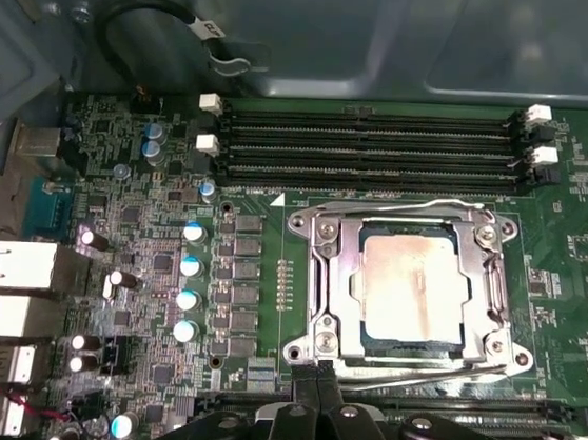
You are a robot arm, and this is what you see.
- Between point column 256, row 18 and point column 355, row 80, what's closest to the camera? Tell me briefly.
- Point column 256, row 18 is nearer the lens.
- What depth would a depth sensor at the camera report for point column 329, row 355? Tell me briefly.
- Roughly 16.7 centimeters.
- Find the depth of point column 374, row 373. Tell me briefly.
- Roughly 16.9 centimeters from the viewpoint.
